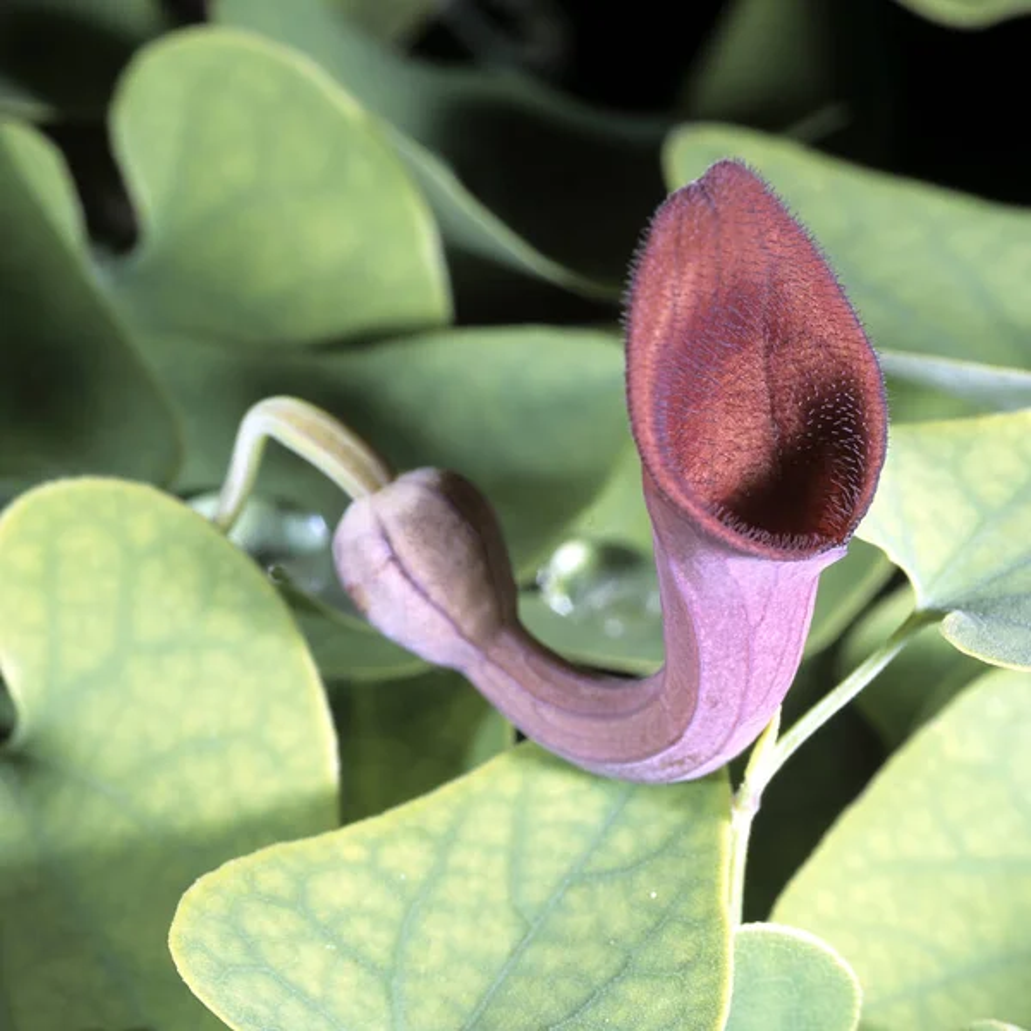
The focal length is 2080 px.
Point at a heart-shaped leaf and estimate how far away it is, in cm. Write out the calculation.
Position in the image: (476, 911)
Edges: (172, 947), (724, 885)
Size in pixels = √((724 − 172)² + (947 − 885)²) = 555 px
True size ≈ 2.8 cm
Depth = focal length × true size / size in pixels = 2080 × 2.8 / 555 = 10.5 cm
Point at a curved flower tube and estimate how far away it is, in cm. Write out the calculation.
Position in the image: (710, 497)
Edges: (514, 719), (829, 270)
Size in pixels = √((829 − 514)² + (719 − 270)²) = 548 px
True size ≈ 2.6 cm
Depth = focal length × true size / size in pixels = 2080 × 2.6 / 548 = 9.9 cm
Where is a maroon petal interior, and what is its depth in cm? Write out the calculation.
Position in the image: (751, 372)
Edges: (700, 179), (799, 557)
Size in pixels = √((799 − 700)² + (557 − 179)²) = 391 px
True size ≈ 1.8 cm
Depth = focal length × true size / size in pixels = 2080 × 1.8 / 391 = 9.6 cm
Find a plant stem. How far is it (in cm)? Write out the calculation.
Position in the image: (794, 739)
Edges: (729, 904), (915, 612)
Size in pixels = √((915 − 729)² + (904 − 612)²) = 346 px
True size ≈ 1.8 cm
Depth = focal length × true size / size in pixels = 2080 × 1.8 / 346 = 10.8 cm
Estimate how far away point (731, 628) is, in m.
0.10
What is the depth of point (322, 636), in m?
0.14
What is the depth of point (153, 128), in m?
0.14
